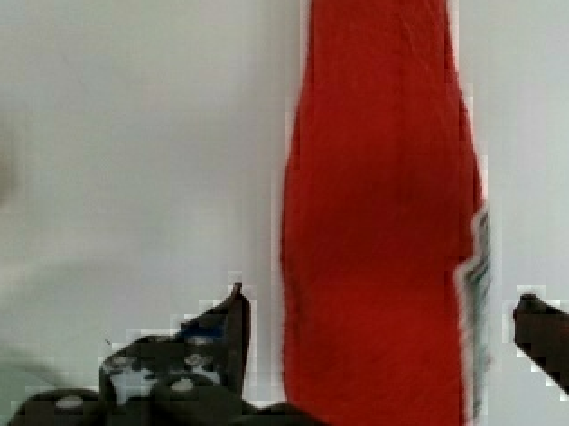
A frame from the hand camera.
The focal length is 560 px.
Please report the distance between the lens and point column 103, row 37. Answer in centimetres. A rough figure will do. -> 21 cm
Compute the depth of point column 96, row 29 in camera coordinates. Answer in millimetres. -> 214 mm
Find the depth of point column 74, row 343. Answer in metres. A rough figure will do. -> 0.20 m
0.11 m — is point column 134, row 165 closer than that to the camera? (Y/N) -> N
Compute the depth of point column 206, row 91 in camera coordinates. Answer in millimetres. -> 213 mm
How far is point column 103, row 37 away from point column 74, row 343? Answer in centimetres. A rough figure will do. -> 12 cm
